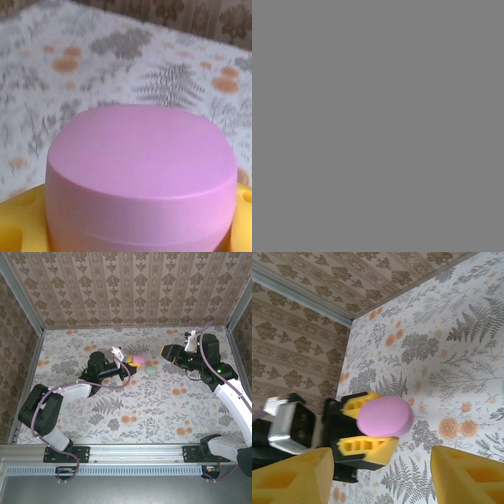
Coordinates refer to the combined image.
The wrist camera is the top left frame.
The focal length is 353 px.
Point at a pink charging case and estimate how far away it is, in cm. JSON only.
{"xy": [142, 193], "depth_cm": 5.7}
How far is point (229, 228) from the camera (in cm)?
6.7
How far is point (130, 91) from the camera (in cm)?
48.4
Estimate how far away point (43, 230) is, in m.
0.07
